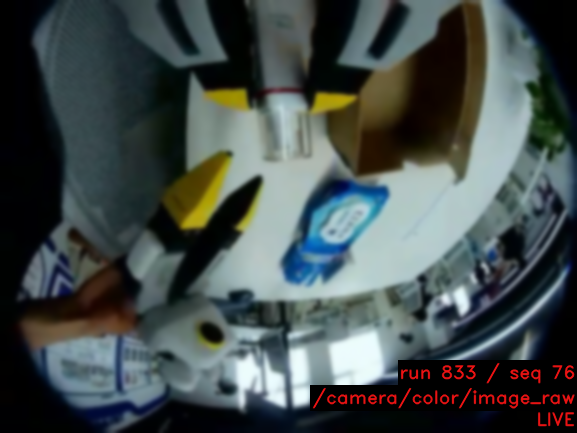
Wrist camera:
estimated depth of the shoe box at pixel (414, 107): 20.9 cm
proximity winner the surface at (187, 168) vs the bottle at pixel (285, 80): The bottle at pixel (285, 80)
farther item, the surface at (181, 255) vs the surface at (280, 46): The surface at (181, 255)
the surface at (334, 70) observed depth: 6.5 cm
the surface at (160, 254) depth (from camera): 9.2 cm
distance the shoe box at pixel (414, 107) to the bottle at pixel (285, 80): 24.4 cm
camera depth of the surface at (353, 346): 316.0 cm
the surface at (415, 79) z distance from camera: 18.0 cm
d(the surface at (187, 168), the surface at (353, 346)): 493.0 cm
